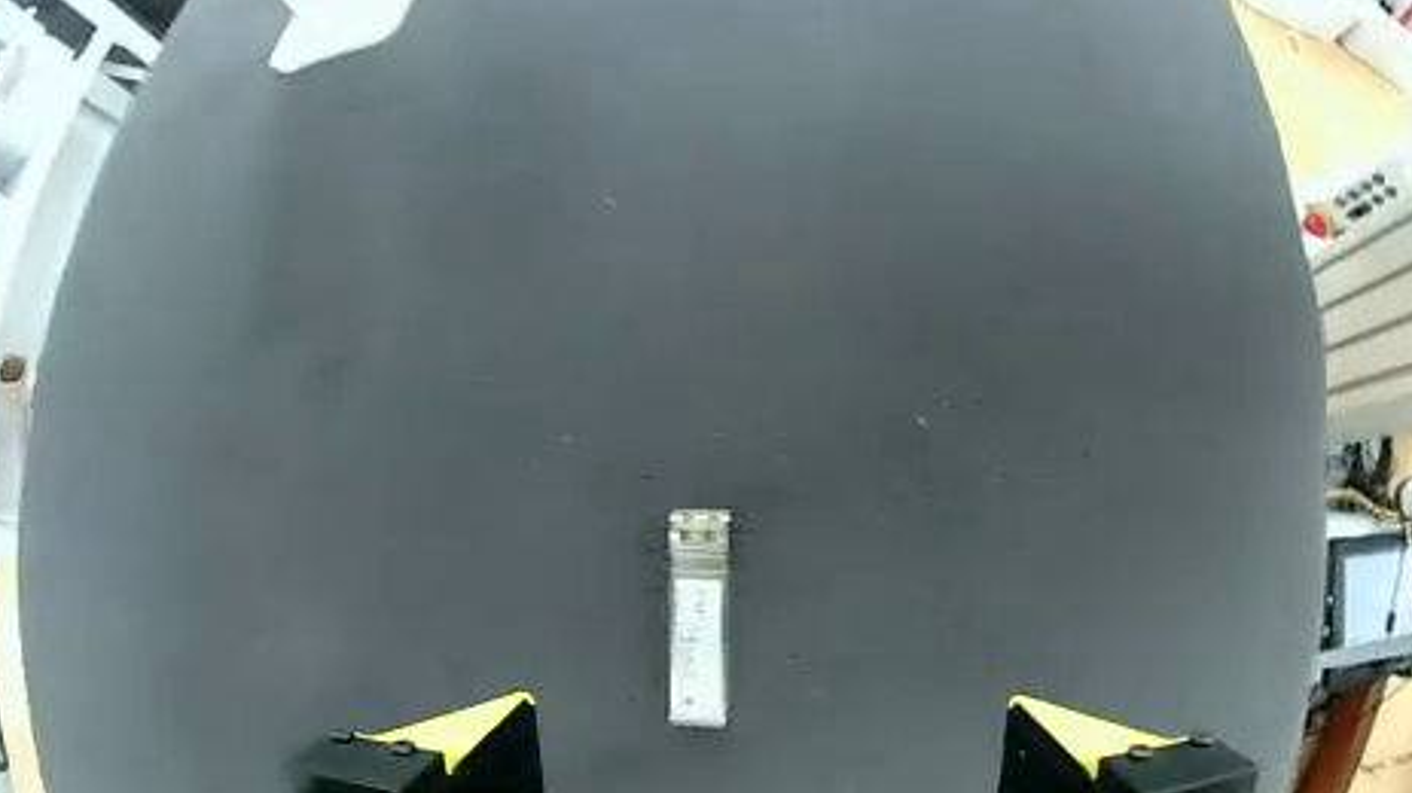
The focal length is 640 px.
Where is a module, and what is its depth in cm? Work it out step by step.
Location: (693, 617)
Edges: (699, 510), (699, 727)
Span in pixels = 727 - 510 = 217 px
Real span ~ 5.6 cm
Depth = focal length * real span / span in pixels = 640 * 5.6 / 217 = 16.5 cm
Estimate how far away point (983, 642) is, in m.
0.156
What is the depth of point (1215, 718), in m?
0.148
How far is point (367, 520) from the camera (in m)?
0.171
